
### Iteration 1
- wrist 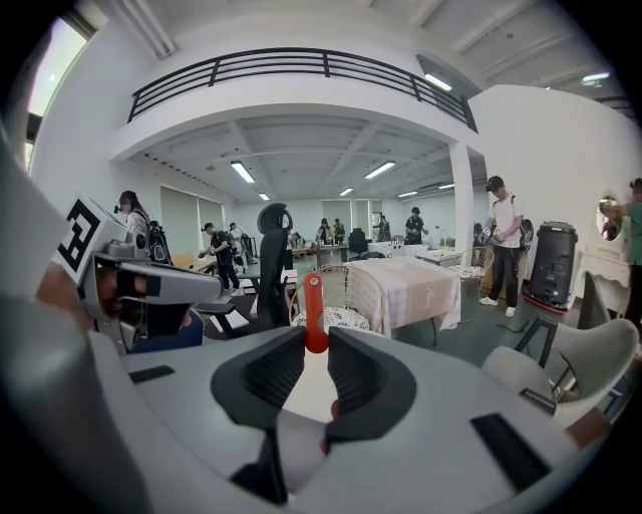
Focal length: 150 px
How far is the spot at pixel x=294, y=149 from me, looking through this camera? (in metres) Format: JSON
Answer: {"value_m": 2.57}
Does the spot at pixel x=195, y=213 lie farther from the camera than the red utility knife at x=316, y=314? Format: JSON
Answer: {"value": true}
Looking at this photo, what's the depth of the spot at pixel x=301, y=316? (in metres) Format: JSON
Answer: {"value_m": 0.82}
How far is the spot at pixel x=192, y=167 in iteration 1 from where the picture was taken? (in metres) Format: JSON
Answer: {"value_m": 2.42}
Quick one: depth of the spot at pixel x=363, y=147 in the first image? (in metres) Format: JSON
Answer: {"value_m": 2.60}

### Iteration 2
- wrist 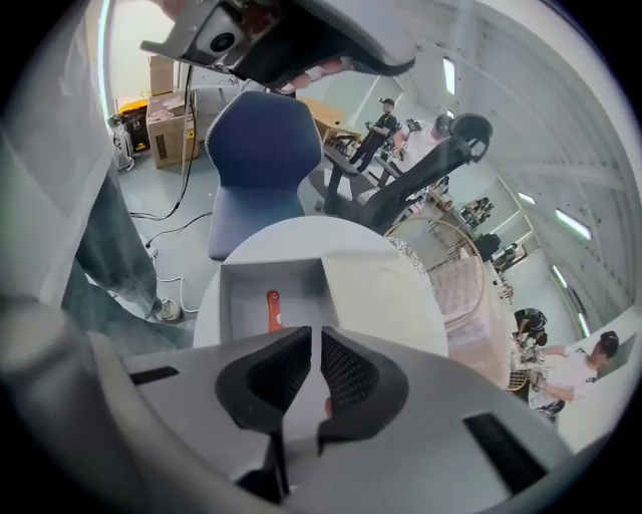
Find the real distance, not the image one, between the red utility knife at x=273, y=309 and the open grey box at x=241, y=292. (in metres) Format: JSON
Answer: {"value_m": 0.05}
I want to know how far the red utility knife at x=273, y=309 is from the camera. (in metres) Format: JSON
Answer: {"value_m": 0.19}
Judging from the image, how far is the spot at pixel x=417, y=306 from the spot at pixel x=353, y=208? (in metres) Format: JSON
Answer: {"value_m": 0.69}
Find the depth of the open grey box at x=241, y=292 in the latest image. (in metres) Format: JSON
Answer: {"value_m": 0.19}
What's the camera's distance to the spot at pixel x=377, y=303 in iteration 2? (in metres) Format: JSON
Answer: {"value_m": 0.18}
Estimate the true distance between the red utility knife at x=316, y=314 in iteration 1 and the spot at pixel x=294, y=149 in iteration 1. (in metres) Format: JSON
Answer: {"value_m": 3.27}
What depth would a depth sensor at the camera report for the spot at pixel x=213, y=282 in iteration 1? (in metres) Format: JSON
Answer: {"value_m": 0.13}
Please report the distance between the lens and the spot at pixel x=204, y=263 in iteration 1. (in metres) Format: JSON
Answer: {"value_m": 2.86}
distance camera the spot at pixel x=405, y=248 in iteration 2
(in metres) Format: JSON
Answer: {"value_m": 0.70}
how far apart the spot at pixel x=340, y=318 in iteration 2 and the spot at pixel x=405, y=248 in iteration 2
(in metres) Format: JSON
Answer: {"value_m": 0.69}
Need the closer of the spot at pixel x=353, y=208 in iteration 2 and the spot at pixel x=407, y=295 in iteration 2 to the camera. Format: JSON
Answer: {"value": "spot at pixel x=407, y=295 in iteration 2"}
